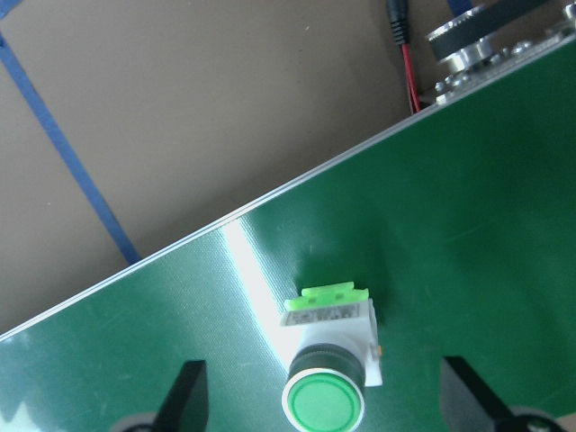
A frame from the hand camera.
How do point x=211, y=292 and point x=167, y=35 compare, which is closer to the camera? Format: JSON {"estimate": "point x=211, y=292"}
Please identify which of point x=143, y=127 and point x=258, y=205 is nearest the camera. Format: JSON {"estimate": "point x=258, y=205"}
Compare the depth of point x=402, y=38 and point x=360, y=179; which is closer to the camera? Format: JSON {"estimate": "point x=360, y=179"}
